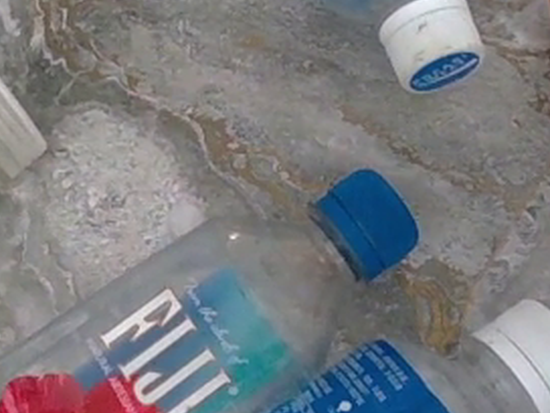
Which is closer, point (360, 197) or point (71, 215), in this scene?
point (360, 197)

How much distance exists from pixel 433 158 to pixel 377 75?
39 mm

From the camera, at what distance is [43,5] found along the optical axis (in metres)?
0.320

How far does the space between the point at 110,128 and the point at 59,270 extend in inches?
2.20

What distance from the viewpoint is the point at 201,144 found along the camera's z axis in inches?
11.56

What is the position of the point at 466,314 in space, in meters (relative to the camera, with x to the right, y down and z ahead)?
(0.063, 0.036, 0.265)

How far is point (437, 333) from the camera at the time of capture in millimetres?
264

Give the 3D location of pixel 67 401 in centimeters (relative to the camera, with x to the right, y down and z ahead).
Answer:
(-5.6, 5.2, 21.8)

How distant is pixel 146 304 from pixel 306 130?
0.100m

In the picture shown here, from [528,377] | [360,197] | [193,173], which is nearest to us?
[528,377]

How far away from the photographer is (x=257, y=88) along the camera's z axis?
298 mm

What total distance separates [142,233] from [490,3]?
15.8 cm

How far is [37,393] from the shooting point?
219mm

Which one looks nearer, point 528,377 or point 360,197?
point 528,377

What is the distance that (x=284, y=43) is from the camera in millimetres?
302

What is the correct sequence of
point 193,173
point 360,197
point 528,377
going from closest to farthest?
point 528,377, point 360,197, point 193,173

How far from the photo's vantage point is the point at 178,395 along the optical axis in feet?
0.705

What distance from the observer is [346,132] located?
0.947 feet

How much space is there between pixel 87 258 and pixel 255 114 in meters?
0.080

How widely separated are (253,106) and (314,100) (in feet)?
0.075

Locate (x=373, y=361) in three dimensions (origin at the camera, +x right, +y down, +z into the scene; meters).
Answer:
(0.026, 0.041, 0.213)

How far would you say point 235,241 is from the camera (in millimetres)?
226

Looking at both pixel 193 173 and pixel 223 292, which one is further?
pixel 193 173
